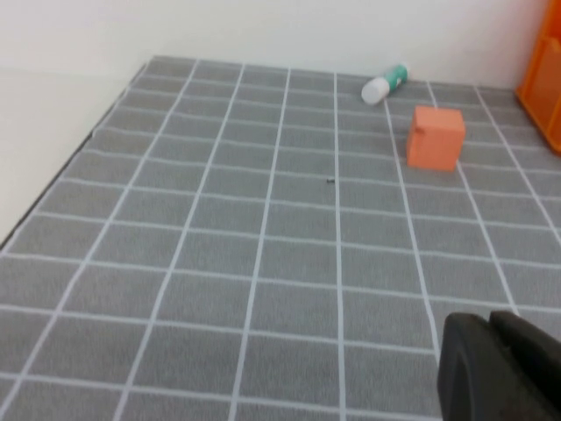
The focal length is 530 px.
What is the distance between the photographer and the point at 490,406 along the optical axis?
74 millimetres

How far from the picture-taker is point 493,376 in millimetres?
83

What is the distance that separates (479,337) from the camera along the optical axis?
0.10m

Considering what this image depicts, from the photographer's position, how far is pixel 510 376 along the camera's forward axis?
82 millimetres

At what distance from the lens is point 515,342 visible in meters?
0.10

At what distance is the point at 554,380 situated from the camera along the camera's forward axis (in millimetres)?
84

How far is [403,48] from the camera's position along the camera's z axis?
473 millimetres
